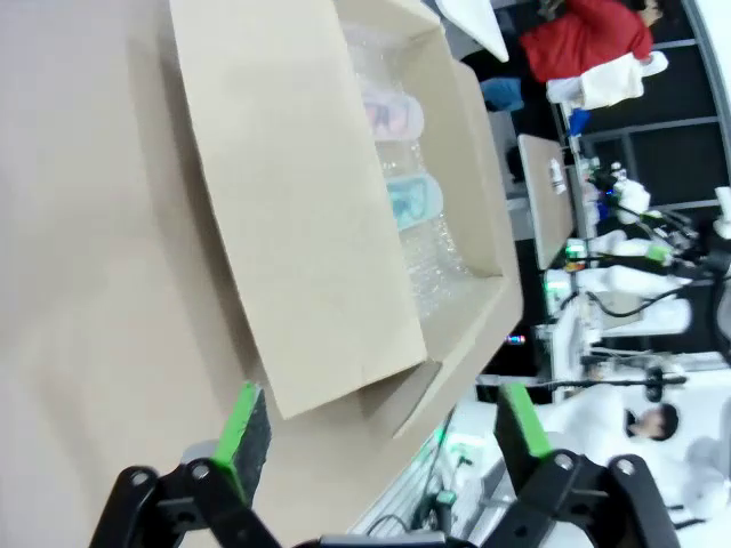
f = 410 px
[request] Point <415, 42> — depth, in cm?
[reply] approximately 49.7 cm
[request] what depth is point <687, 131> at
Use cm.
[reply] approximately 321.2 cm
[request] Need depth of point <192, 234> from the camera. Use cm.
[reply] approximately 28.8 cm
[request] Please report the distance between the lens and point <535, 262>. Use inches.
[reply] approximately 75.5 in
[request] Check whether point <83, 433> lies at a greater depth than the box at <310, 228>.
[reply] nope
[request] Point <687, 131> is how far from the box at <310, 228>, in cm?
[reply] approximately 475.6 cm
